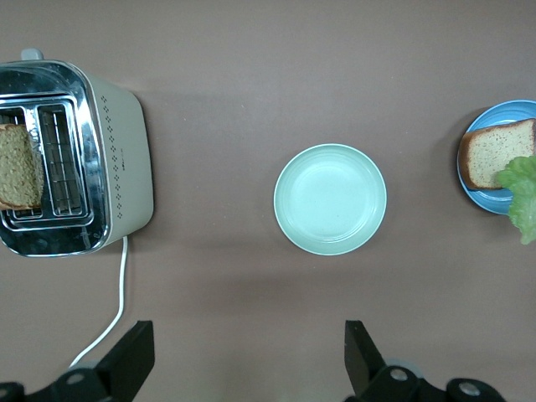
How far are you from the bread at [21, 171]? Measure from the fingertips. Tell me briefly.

About 16.1in.

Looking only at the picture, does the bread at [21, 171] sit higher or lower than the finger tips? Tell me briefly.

In the picture, the bread at [21, 171] appears higher than the finger tips.

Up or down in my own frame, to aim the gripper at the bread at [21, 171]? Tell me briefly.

It's up.

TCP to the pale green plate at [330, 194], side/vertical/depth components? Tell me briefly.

That's 4.6in to the right, 1.7in up and 17.0in forward.

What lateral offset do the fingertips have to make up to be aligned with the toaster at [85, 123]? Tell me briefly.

From here, 8.8in to the left.

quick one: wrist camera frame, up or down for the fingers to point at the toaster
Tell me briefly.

Should be up.

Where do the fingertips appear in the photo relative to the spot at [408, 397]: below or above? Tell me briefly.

In the photo, the fingertips are above the spot at [408, 397].

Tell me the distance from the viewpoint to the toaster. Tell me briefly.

It's about 15.9in away.

